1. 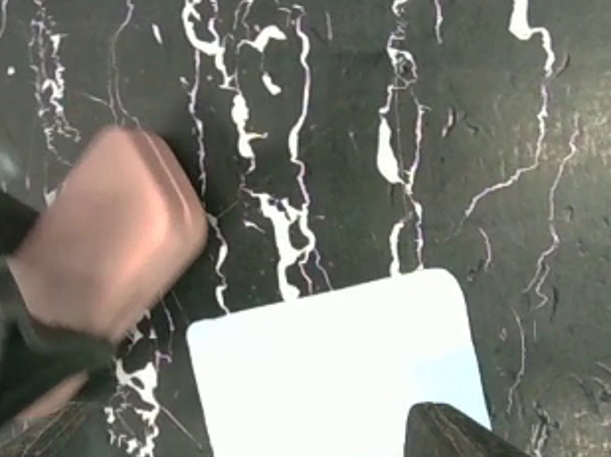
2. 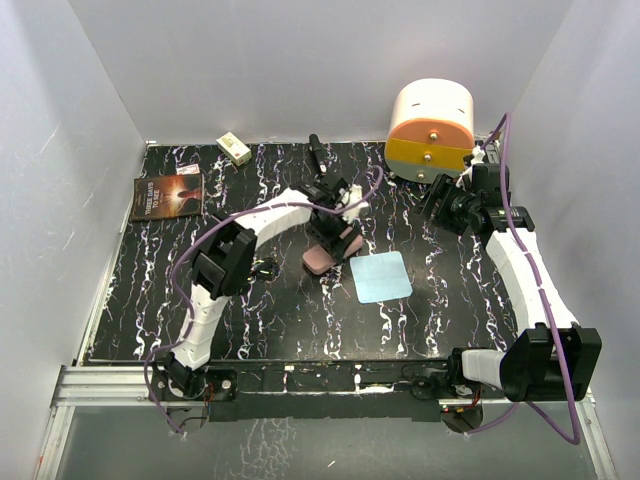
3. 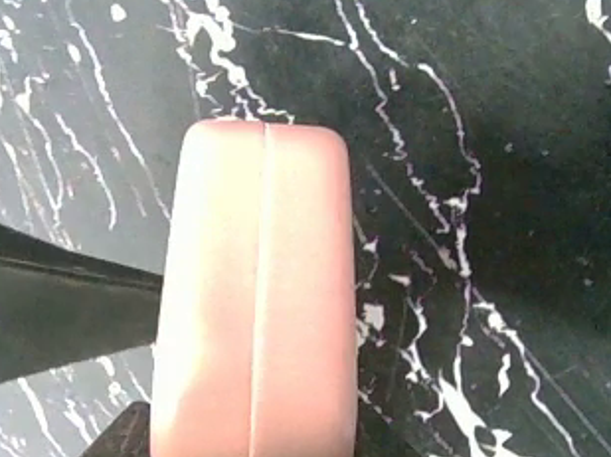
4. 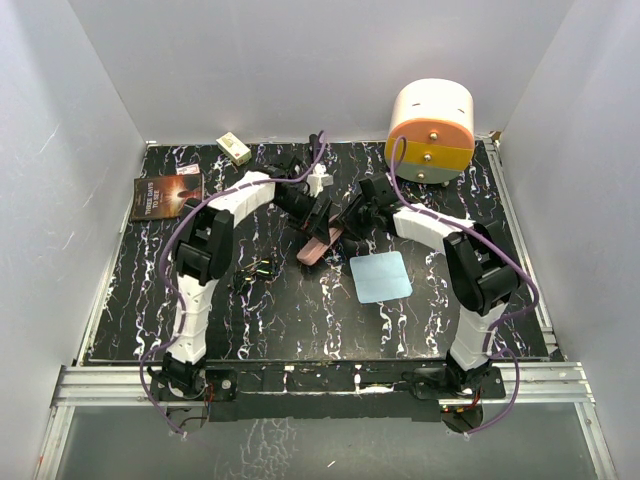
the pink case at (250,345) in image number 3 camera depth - 108 millimeters
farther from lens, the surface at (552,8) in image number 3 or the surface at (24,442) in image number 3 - the surface at (24,442) in image number 3
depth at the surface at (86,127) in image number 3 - 242 millimeters
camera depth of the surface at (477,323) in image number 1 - 314 millimeters
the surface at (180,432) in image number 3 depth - 105 millimeters
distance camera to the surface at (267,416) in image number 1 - 361 millimeters
